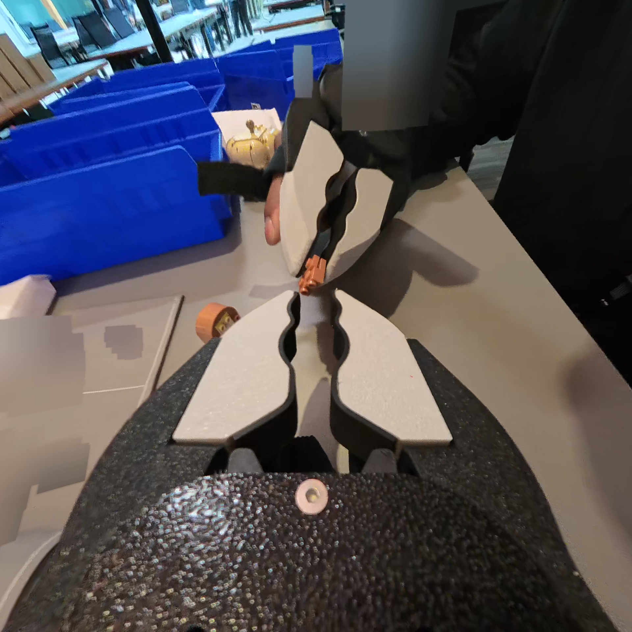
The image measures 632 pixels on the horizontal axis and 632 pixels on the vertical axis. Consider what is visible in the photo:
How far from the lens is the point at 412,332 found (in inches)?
8.04

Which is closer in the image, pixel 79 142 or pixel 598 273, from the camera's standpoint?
pixel 598 273

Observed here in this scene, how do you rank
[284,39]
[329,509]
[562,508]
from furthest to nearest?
[284,39] > [562,508] > [329,509]

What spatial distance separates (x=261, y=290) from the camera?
253mm

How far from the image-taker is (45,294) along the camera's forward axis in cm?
27.2

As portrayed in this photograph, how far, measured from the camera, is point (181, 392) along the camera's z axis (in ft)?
0.242

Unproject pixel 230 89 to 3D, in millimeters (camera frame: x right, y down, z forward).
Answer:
(-230, -610, 715)

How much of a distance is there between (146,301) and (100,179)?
0.109 metres

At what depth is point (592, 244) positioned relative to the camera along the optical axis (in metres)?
0.196

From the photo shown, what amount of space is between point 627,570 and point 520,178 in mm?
287

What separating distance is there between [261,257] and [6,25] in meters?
7.244

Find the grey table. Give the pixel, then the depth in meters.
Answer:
[479, 342], 0.192 meters

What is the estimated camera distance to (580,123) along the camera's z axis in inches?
7.74

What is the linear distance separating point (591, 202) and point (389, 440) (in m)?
0.253

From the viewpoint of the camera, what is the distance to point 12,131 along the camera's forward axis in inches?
13.38

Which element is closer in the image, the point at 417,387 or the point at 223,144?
the point at 417,387

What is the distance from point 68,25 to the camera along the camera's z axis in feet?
13.767

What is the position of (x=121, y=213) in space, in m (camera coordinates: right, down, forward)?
(-0.188, -0.100, 0.257)
